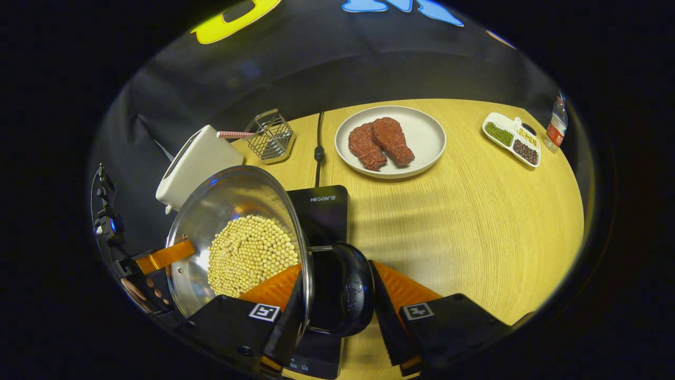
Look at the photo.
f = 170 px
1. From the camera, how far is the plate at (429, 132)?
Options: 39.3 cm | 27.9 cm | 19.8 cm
27.9 cm
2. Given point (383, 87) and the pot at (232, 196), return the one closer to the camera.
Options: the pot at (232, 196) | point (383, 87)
the pot at (232, 196)
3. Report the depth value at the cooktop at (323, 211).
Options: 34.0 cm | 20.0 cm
20.0 cm
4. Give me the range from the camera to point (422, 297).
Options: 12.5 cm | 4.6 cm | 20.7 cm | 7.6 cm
7.6 cm
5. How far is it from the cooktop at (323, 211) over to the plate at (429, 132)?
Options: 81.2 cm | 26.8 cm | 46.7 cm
26.8 cm
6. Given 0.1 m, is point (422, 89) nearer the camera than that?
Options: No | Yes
No
